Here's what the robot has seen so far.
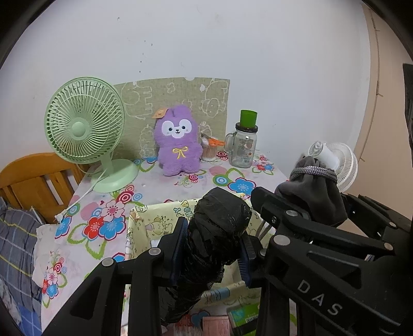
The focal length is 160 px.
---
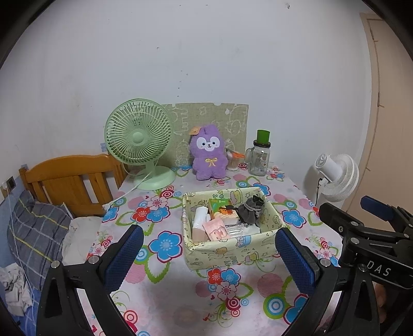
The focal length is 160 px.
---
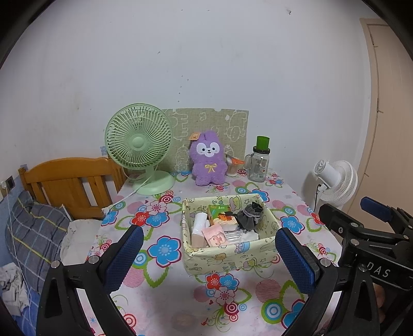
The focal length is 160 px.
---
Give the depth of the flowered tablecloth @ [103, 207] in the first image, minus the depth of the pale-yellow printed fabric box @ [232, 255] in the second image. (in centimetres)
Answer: 7.7 cm
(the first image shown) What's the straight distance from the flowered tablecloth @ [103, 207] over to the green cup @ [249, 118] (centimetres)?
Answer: about 48.0 cm
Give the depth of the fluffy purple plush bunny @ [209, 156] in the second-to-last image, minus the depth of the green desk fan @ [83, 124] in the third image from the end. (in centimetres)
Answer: 35.5 cm
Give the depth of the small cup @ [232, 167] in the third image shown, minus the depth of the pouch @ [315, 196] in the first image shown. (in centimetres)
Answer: 58.2 cm
